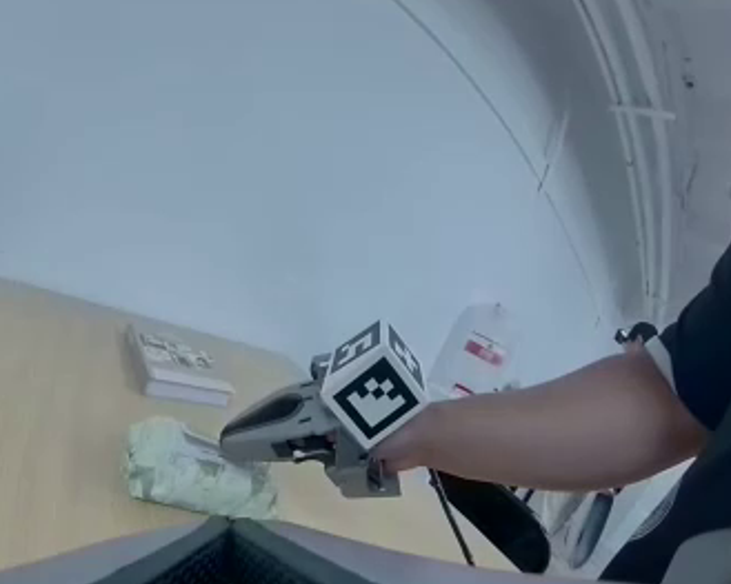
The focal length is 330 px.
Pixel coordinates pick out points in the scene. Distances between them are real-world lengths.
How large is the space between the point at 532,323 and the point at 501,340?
37.81 inches

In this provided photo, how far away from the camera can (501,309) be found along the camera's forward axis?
1778 millimetres

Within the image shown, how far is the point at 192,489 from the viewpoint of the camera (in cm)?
26.5

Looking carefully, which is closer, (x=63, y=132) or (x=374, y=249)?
(x=63, y=132)

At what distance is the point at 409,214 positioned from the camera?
142.4 centimetres

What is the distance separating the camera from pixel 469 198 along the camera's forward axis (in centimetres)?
167.3

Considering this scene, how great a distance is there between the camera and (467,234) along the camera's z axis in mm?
1717

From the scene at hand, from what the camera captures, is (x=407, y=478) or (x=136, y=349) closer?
(x=136, y=349)

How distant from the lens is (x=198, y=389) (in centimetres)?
50.5

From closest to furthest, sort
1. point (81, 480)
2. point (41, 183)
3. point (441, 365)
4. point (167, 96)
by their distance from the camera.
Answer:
point (81, 480) < point (41, 183) < point (167, 96) < point (441, 365)

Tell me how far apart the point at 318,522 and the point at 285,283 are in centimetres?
82.9

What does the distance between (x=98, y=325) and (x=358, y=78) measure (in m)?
1.139

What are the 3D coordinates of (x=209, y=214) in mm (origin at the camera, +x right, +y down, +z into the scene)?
(-424, -237, 891)

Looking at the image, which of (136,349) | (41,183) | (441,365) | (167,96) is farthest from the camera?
(441,365)

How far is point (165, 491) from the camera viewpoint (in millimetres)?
250

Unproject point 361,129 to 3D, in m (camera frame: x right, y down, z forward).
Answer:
(0.010, -0.561, 1.185)

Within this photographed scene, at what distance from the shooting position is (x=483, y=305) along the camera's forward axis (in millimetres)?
1833

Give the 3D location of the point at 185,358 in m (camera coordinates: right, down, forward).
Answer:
(-0.344, 0.126, 0.580)

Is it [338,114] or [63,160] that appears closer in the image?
[63,160]

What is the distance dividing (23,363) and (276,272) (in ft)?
2.659

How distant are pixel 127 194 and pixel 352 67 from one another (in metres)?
0.853

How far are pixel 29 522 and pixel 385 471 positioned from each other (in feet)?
1.107

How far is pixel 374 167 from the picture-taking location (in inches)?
49.43
